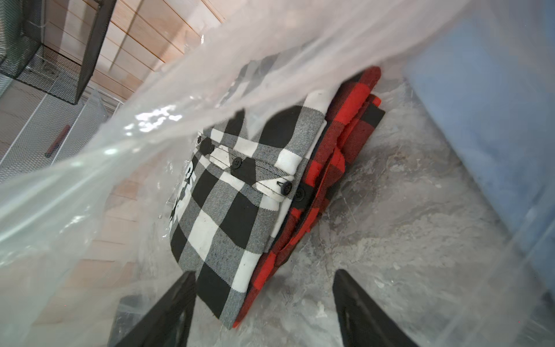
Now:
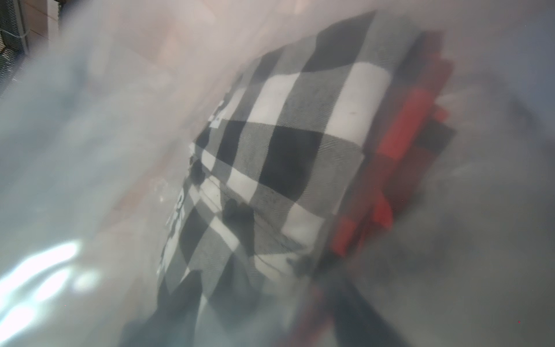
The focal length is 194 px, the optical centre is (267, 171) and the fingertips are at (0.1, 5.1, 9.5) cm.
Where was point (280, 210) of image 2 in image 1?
[274, 154]
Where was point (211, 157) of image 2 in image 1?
[220, 133]
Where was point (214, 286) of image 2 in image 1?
[224, 215]
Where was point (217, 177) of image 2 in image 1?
[225, 145]
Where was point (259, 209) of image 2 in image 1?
[259, 158]
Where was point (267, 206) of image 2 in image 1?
[265, 155]
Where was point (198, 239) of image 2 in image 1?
[210, 189]
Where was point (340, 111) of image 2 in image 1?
[313, 92]
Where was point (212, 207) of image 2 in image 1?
[222, 166]
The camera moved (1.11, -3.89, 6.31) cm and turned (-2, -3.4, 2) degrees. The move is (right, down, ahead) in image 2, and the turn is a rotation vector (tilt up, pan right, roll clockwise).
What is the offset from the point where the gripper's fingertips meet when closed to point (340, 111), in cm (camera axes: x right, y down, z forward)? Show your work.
In image 1: (313, 92)
Lens distortion: small, but non-square pixels can throw off triangulation
Depth by eye ≈ 11.3 cm
Right of the camera ≈ 4.3 cm
Down from the camera ≈ -3.3 cm
From the fingertips = (right, down, depth) - fingertips = (4.3, -3.3, 11.3) - (0.1, 5.1, 9.5) = (4.2, -8.4, 1.8) cm
If I closed now, would that point be between the fingertips? no
